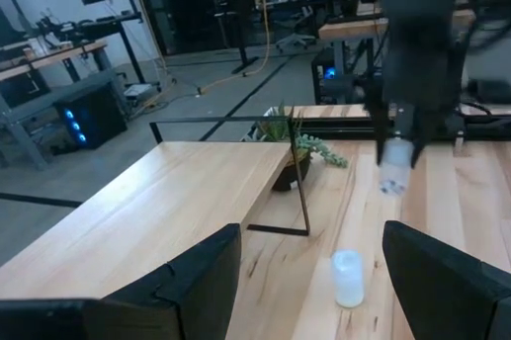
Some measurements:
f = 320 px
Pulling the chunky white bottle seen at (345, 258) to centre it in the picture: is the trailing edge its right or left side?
Right.

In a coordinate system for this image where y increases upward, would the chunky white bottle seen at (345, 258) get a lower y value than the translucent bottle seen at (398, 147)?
Yes.

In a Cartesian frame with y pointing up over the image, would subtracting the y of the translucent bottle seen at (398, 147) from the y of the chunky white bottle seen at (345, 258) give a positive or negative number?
Negative.

